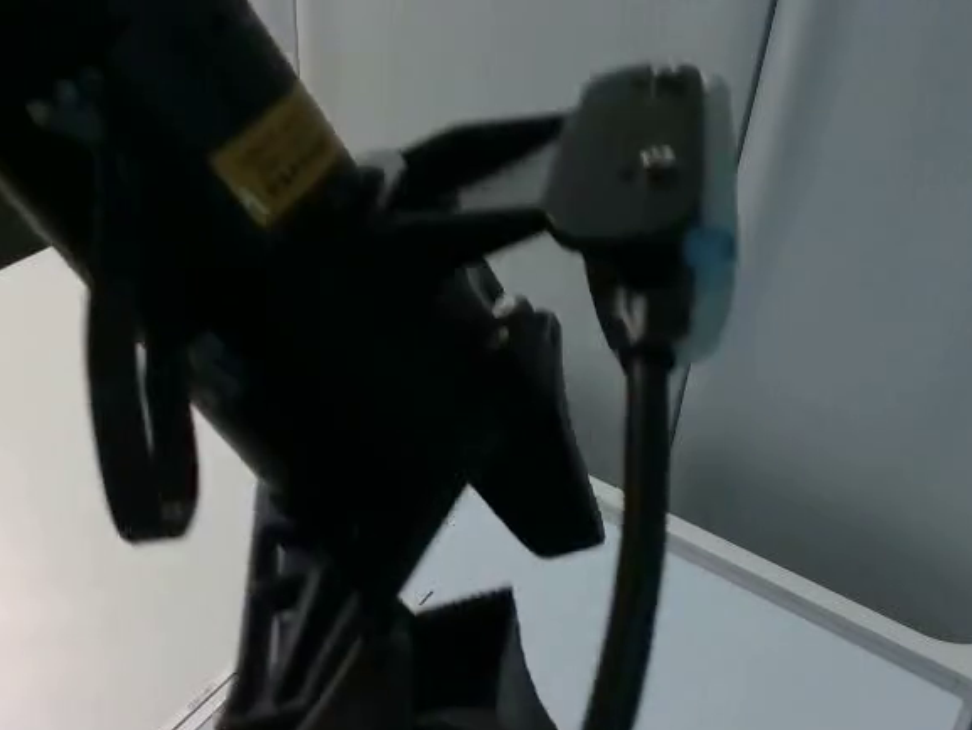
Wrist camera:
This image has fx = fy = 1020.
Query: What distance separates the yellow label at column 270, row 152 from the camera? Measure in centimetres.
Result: 16.9 cm
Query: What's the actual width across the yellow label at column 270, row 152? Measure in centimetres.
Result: 1.5 cm
